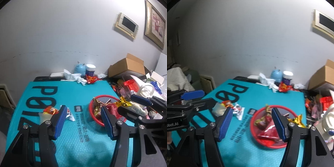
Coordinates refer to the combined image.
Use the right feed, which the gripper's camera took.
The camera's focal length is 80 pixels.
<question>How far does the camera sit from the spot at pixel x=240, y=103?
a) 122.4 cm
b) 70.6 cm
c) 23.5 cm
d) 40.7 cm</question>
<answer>d</answer>
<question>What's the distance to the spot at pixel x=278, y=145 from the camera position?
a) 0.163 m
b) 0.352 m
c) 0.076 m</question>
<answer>a</answer>
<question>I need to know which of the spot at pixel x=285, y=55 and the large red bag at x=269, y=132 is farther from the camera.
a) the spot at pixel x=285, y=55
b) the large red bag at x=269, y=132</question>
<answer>a</answer>
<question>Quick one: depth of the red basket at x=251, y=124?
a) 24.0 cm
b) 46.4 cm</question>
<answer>a</answer>
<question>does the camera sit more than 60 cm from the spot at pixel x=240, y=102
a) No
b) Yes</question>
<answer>a</answer>
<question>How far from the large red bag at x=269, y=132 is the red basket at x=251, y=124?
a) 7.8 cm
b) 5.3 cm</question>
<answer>a</answer>
